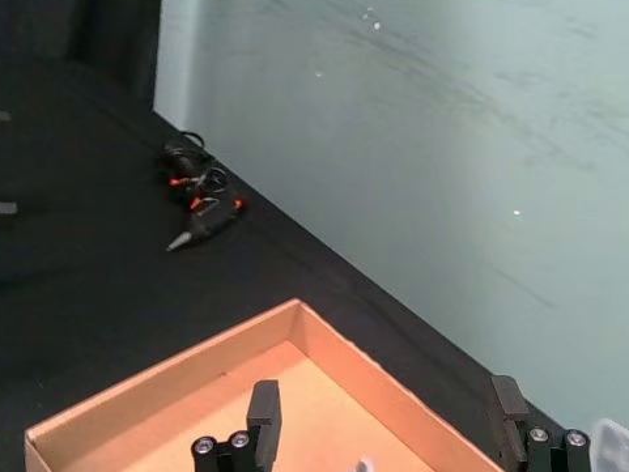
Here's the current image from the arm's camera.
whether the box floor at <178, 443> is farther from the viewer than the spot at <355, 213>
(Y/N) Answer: N
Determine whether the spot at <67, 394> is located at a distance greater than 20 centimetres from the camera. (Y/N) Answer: Y
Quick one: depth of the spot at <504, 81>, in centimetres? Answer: 65.4
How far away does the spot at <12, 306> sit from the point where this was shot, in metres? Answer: 0.376
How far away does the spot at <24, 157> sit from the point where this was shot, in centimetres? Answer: 53.5
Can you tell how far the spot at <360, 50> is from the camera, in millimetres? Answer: 796
